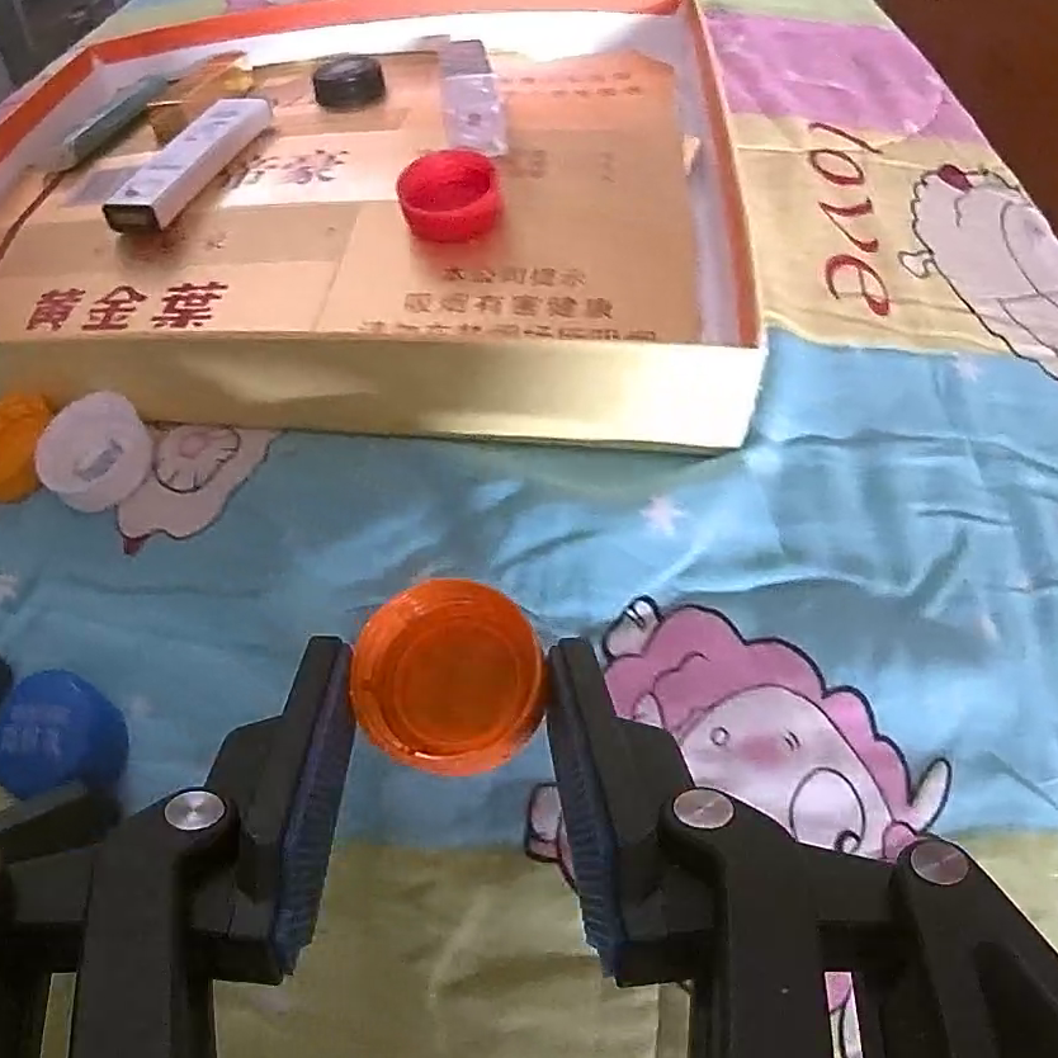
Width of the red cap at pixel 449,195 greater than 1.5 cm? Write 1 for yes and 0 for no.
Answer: 1
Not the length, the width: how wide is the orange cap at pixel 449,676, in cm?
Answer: Approx. 3.0 cm.
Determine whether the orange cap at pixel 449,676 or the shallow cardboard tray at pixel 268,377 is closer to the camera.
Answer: The orange cap.
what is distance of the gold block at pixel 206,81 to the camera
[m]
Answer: Approx. 0.295 m.
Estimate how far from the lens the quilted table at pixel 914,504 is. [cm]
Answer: Approx. 15.7 cm.
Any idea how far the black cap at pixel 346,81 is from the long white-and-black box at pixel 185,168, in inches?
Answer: Approx. 3.3 in.
